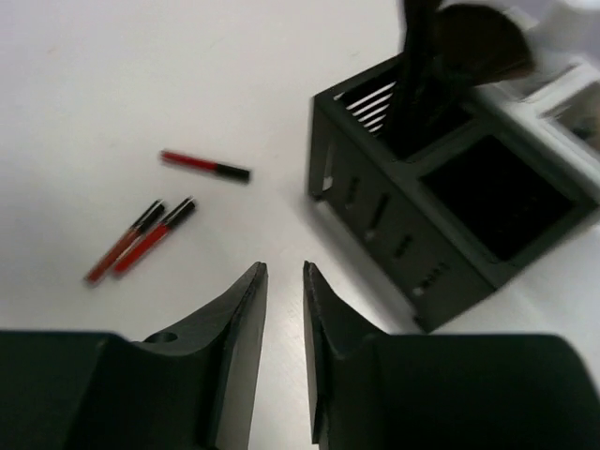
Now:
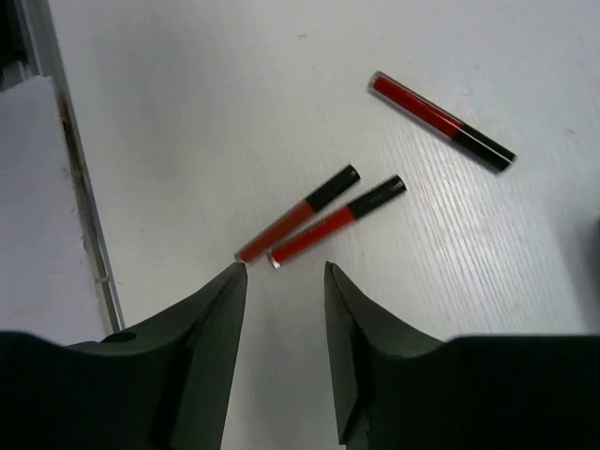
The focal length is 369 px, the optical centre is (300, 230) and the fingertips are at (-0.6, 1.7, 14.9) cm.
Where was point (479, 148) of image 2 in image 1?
[230, 172]
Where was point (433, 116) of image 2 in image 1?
[200, 163]
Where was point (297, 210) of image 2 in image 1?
[128, 234]
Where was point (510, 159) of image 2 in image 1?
[249, 173]
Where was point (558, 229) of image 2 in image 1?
[287, 202]
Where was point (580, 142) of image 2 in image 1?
[282, 159]
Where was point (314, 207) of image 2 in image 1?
[139, 230]
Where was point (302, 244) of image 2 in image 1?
[134, 255]
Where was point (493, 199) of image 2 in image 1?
[247, 199]
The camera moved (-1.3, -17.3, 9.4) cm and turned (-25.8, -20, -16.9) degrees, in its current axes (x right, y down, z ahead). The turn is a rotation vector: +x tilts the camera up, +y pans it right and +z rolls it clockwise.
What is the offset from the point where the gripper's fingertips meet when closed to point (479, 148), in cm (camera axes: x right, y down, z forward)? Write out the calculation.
In image 1: (230, 172)
Lens distortion: small
Without the rotation = (230, 172) rotated by (25.8, 20, 16.9) degrees = (413, -28)
Disparity in y = -28 - 148 = -176 px
Pixels from centre = -28 - 230 = -258 px
Depth = (focal length * move down - pixels from centre * move ahead) / disparity = (369 * (-17.3) - (-258) * 9.4) / (-176) = (-6383.7 - (-2425.2)) / (-176) = -3958.5 / (-176) = 22.5 cm
Right of the camera = (x - centre x) * depth / focal length = (479 - 300) * 22.5 / 369 = 10.9 cm
Down from the camera = (y - centre y) * depth / focal length = (148 - 230) * 22.5 / 369 = -5.0 cm
Offset = (right, down, depth) - fingertips = (10.9, -5.0, 22.5) - (-0.6, 1.7, 14.9) = (11.5, -6.7, 7.6) cm
Between the fingers? no
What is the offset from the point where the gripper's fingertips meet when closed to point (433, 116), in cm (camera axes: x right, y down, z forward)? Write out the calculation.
In image 1: (200, 163)
Lens distortion: small
Without the rotation = (200, 163) rotated by (25.8, 20, 16.9) degrees = (381, -47)
Disparity in y = -47 - 116 = -163 px
Pixels from centre = -47 - 230 = -277 px
Depth = (focal length * move down - pixels from centre * move ahead) / disparity = (369 * (-17.3) - (-277) * 9.4) / (-163) = (-6383.7 - (-2603.8)) / (-163) = -3779.9 / (-163) = 23.2 cm
Right of the camera = (x - centre x) * depth / focal length = (433 - 300) * 23.2 / 369 = 8.4 cm
Down from the camera = (y - centre y) * depth / focal length = (116 - 230) * 23.2 / 369 = -7.2 cm
Offset = (right, down, depth) - fingertips = (8.4, -7.2, 23.2) - (-0.6, 1.7, 14.9) = (9.0, -8.9, 8.3) cm
Between the fingers? no
